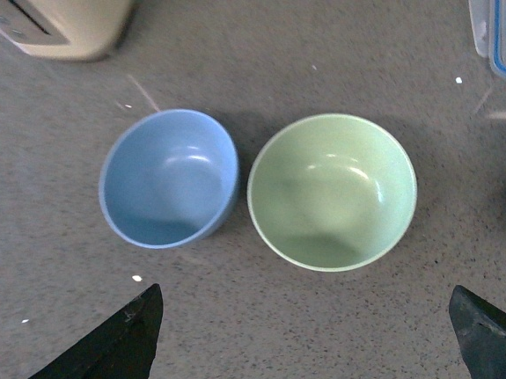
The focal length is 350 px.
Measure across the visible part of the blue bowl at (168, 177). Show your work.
True size ~ 13.0 cm
Edge pixels: (98, 193), (239, 165)
Apparent size = sqrt((239 - 98)**2 + (193 - 165)**2) = 144 px
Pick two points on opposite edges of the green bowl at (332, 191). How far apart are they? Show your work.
True size ~ 13.2 cm
Edge pixels: (246, 193), (416, 193)
Apparent size = 416 - 246 = 170 px
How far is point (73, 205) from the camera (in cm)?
38.5
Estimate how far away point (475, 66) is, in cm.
33.7
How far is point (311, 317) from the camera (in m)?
0.311
